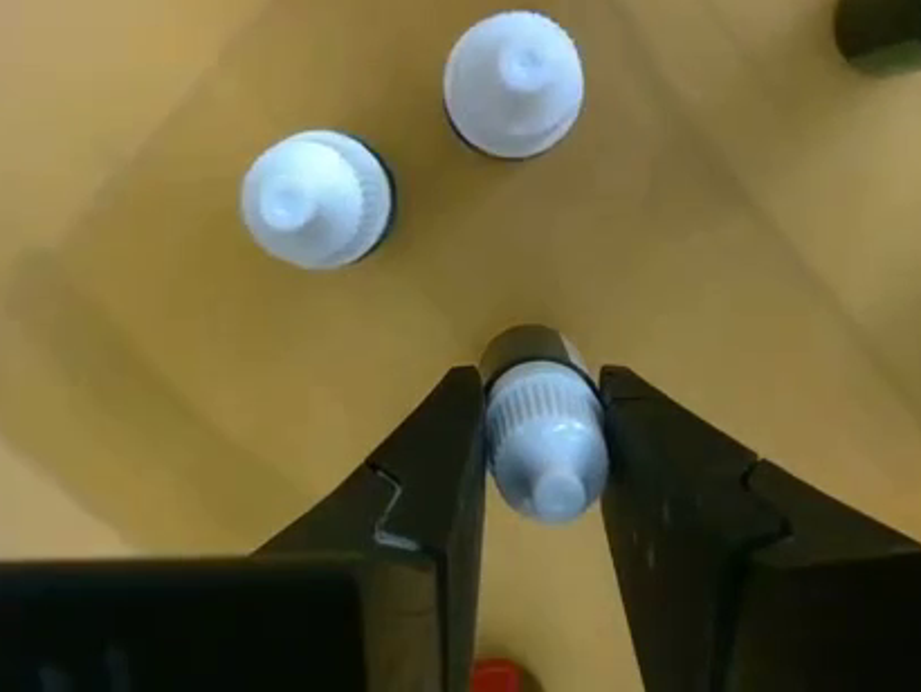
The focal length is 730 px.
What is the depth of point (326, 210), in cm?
8.3
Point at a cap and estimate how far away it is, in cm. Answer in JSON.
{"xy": [515, 64], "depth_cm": 8.1}
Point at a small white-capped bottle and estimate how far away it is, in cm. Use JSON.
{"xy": [544, 410], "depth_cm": 9.0}
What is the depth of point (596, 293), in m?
0.13
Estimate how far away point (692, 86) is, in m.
0.13
